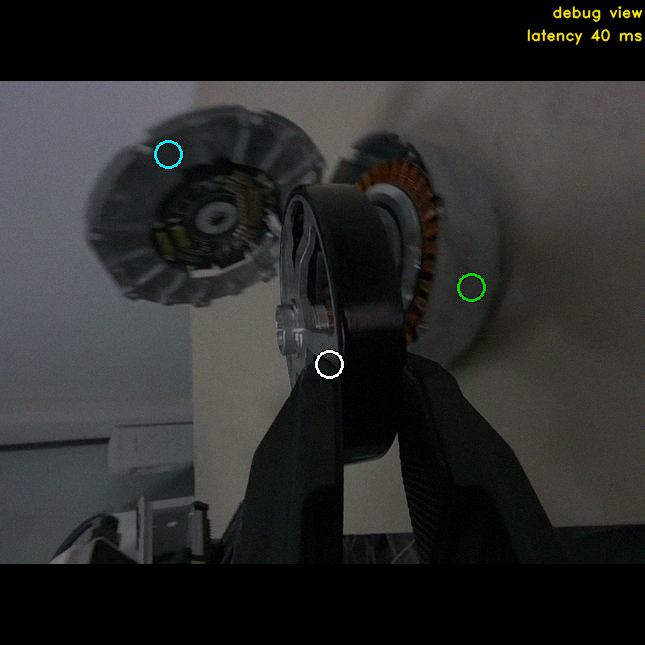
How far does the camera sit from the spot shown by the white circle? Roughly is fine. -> 8 cm
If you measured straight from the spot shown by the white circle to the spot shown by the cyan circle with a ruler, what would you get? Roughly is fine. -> 9 cm
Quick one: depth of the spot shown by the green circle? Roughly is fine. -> 13 cm
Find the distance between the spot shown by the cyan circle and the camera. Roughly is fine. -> 13 cm
